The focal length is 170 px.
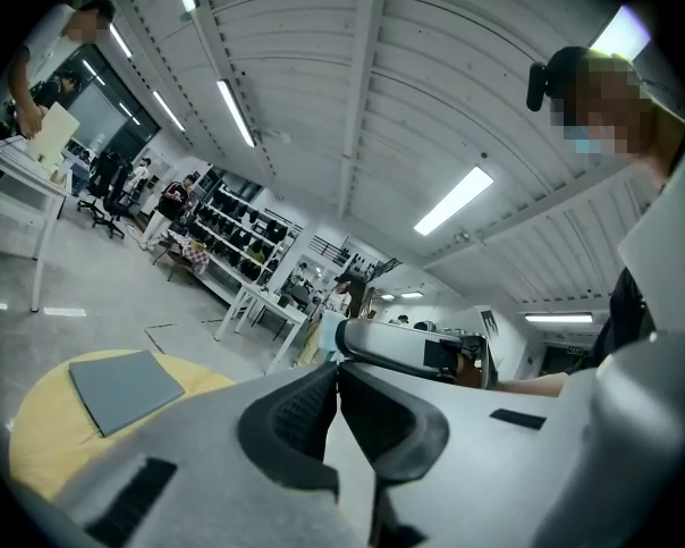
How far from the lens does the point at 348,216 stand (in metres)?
3.672

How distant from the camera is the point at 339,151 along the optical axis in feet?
7.109

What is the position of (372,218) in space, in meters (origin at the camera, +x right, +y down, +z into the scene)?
(0.613, -1.133, 3.374)

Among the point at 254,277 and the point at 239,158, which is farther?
the point at 239,158

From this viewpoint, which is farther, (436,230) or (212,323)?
(436,230)

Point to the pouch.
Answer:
(327, 332)

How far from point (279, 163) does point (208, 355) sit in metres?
3.616

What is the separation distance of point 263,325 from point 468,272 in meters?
4.213

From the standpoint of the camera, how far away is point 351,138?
1.653 m

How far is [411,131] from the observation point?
140.7 centimetres

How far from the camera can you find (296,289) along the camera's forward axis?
146.26 inches

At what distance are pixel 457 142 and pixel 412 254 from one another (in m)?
2.572

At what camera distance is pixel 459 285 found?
356.8cm

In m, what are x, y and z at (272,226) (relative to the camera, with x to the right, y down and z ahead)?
(-1.271, -0.880, 2.939)

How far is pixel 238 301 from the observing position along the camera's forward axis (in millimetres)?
1780

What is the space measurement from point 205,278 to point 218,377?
3308 mm

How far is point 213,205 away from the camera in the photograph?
9.847 ft

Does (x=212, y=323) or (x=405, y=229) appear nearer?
(x=212, y=323)
